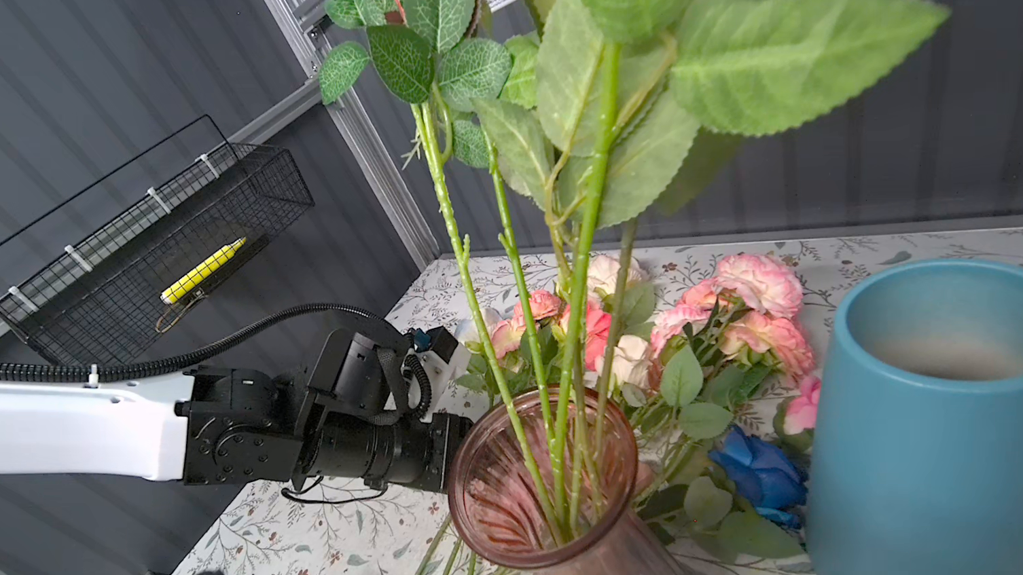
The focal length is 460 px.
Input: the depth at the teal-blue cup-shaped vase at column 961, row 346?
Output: The camera is 0.213 meters from the teal-blue cup-shaped vase at column 961, row 346.
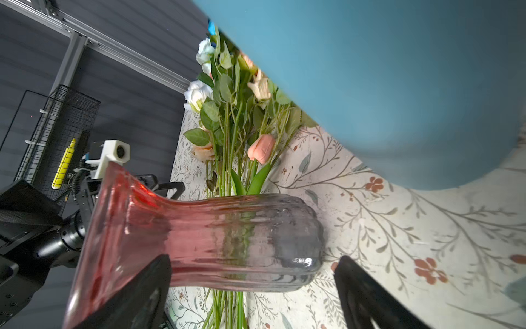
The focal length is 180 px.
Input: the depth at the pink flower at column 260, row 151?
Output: The camera is 0.276 meters from the pink flower at column 260, row 151.
